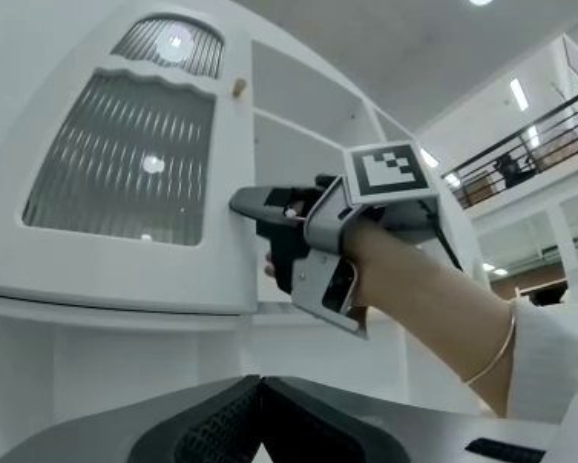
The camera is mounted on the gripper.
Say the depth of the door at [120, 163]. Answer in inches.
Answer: 8.2
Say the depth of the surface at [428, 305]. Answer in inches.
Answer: 6.4
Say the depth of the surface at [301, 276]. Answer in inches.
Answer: 7.5
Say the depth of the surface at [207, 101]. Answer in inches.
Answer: 12.1
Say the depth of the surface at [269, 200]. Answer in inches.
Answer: 8.8
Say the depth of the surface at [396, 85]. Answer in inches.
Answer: 144.0
